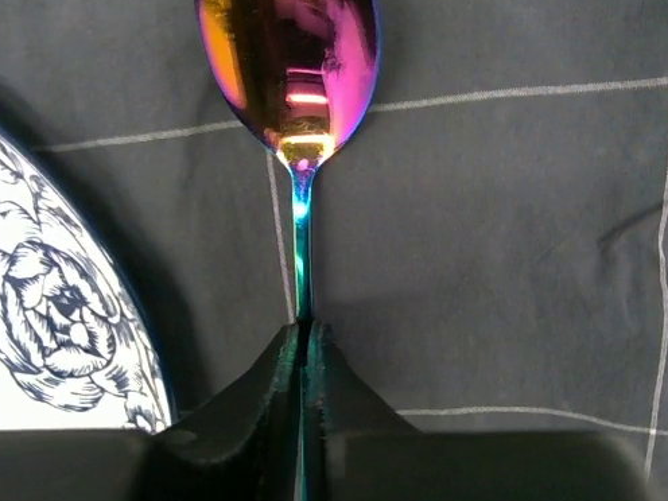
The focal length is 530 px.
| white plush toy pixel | Not in this picture |
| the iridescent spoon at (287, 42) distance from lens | 113 millimeters |
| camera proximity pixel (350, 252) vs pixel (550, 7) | Pixel (550, 7) |
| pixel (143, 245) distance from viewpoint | 152 millimeters |
